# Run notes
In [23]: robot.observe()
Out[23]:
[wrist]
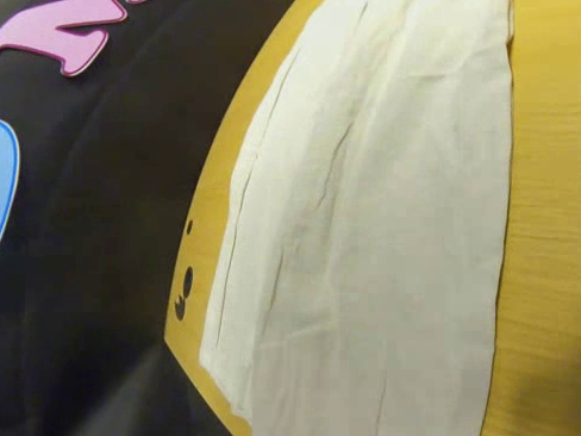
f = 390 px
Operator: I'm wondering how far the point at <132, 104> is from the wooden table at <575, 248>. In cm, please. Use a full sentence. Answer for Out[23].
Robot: The actual distance between the wooden table at <575, 248> and the point at <132, 104> is close to 73 cm.
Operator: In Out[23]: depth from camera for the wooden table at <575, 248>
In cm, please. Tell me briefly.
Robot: The depth of the wooden table at <575, 248> is 12 cm.
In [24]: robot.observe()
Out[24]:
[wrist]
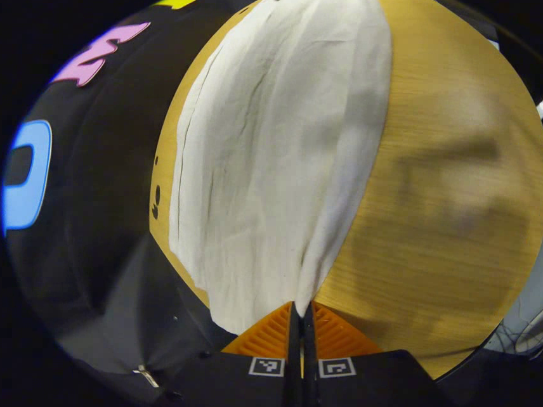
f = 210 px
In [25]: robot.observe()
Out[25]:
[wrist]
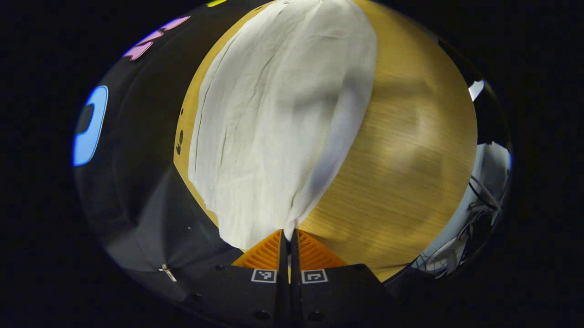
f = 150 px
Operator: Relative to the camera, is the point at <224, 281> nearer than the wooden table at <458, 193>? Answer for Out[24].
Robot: No.
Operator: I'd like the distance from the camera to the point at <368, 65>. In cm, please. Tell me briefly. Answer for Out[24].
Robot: The depth at the point at <368, 65> is 9 cm.
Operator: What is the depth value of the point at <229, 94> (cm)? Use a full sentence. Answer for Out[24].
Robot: The picture puts the point at <229, 94> at a depth of 22 cm.
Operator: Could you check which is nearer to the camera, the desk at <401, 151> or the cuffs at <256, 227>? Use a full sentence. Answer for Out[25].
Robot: Out of the desk at <401, 151> and the cuffs at <256, 227>, closest to the camera is the desk.
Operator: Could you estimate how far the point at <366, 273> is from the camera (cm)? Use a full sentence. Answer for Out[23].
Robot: The point at <366, 273> appears at a camera distance of 23 cm.
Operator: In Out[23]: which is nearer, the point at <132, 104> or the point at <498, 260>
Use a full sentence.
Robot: The nearer to the camera, of the point at <132, 104> and the point at <498, 260>, is the point at <498, 260>.
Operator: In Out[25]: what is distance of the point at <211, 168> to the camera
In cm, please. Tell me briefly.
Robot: The depth of the point at <211, 168> is 24 cm.
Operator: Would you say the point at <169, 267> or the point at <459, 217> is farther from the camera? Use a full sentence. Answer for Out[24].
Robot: Comparing the point at <459, 217> and the point at <169, 267>, the more distant object is the point at <169, 267>.
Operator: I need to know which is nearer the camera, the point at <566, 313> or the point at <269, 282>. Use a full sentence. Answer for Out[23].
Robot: Checking the point at <566, 313> against the point at <269, 282>, the one with less depth is the point at <566, 313>.
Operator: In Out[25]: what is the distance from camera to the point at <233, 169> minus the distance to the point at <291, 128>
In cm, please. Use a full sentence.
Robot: With the point at <291, 128> set to zero depth, the point at <233, 169> sits at 6 cm.
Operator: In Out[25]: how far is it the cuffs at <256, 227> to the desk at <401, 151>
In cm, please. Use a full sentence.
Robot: A straight line from the cuffs at <256, 227> to the desk at <401, 151> would be 18 cm long.
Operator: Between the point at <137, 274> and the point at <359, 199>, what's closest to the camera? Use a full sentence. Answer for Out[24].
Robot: Checking the point at <137, 274> against the point at <359, 199>, the one with less depth is the point at <359, 199>.
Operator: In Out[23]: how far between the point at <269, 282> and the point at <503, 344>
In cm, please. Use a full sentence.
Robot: The point at <269, 282> and the point at <503, 344> sit about 22 cm from each other.
